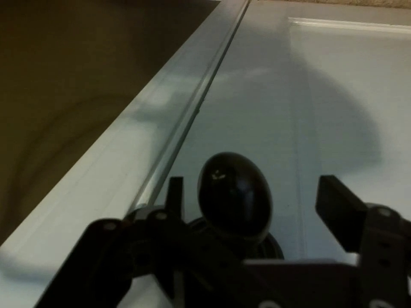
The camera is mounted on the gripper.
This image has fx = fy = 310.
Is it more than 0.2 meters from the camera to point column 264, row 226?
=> no
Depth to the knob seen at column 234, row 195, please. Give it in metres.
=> 0.150 meters
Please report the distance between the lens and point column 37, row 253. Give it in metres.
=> 0.183 meters
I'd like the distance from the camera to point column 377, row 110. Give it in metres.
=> 0.386 meters
